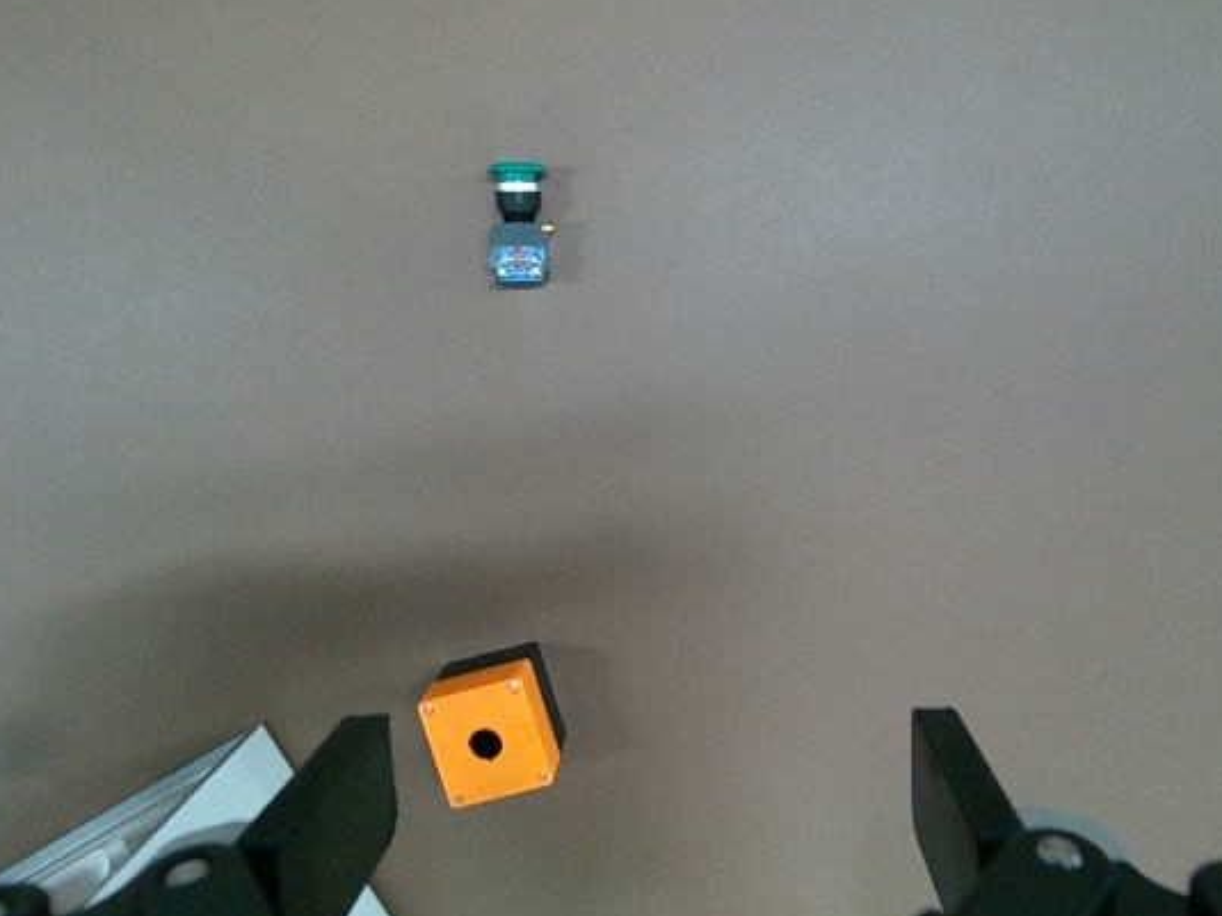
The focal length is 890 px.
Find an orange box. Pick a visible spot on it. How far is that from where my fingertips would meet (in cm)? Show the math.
Where the fingertips would meet: at (652, 727), depth ≈ 16.4 cm
Orange box: at (489, 709), depth ≈ 58.0 cm
Forward = object depth − fingertip depth = 58.0 − 16.4 = 41.6 cm
Right of the fingertips ≈ -13.5 cm
Down from the fingertips ≈ 14.0 cm
Total distance = √(forward² + right² + down²) = √(41.6² + (-13.5)² + 14.0²) = 45.9 cm
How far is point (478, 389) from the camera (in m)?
0.614
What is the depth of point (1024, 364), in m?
0.616
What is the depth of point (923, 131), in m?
0.594
